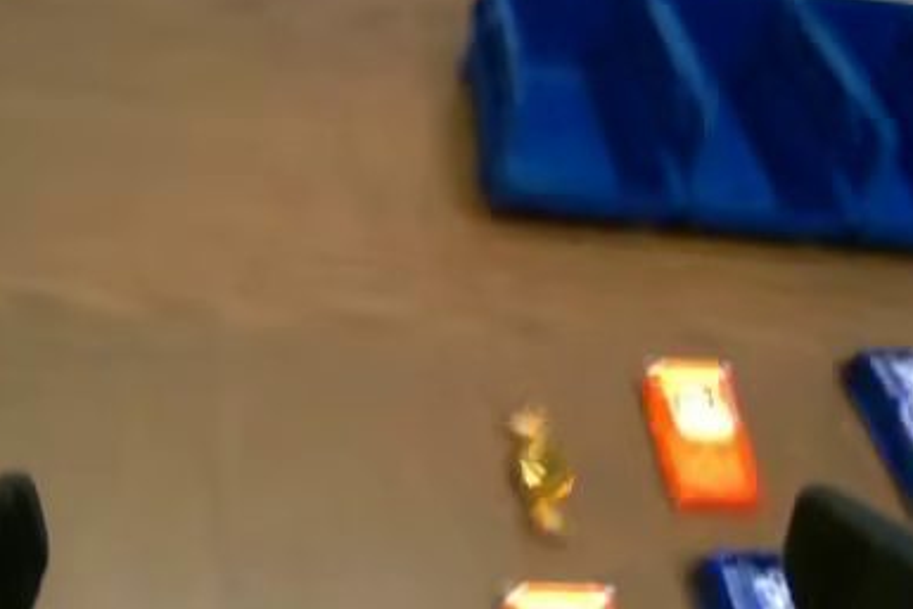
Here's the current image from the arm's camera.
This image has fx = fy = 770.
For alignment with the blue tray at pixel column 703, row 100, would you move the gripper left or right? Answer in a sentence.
Aligning the TCP with the blue tray at pixel column 703, row 100 requires a shift to the right.
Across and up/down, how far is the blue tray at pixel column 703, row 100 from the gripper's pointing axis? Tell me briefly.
You'd move 12.8 centimetres right and 3.0 centimetres down.
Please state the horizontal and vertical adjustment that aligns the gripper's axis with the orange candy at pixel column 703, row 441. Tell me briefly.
Move 12.1 centimetres right and 15.3 centimetres down.
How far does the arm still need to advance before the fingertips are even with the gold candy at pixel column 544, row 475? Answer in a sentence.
Along where the gripper points, the separation between its tips and the gold candy at pixel column 544, row 475 is 16.9 centimetres.
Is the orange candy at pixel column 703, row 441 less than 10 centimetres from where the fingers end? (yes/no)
no
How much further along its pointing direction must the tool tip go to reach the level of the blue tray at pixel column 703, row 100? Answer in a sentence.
Projected onto the approach axis, the distance from the fingertips to the blue tray at pixel column 703, row 100 comes to 30.2 centimetres.
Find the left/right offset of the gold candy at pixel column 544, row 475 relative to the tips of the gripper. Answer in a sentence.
The arm's lateral step to align the jaws with the gold candy at pixel column 544, row 475 is 4.8 centimetres right.
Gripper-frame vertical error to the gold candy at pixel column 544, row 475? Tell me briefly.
Shift 14.8 centimetres down.
